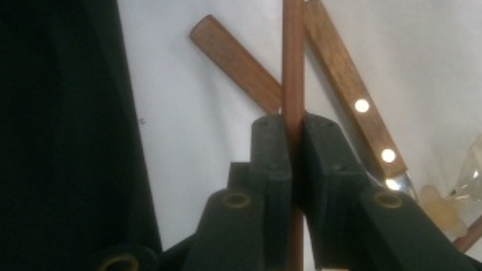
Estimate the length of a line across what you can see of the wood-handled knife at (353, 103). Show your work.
Physical size ~ 1.4 cm
Endpoints: (344, 108), (369, 95)
Size in the image = sqrt((369 - 344)**2 + (108 - 95)**2) = 28 px
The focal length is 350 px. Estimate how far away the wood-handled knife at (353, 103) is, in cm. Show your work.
Distance = focal length * physical size / size in the image = 350 * 1.4 / 28 = 17.5 cm
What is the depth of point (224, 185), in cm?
17.1
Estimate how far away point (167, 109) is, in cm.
17.6
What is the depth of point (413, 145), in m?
0.182
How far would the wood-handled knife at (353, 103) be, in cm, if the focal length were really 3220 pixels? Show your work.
Distance = focal length * physical size / size in the image = 3220 * 1.4 / 28 = 161.0 cm
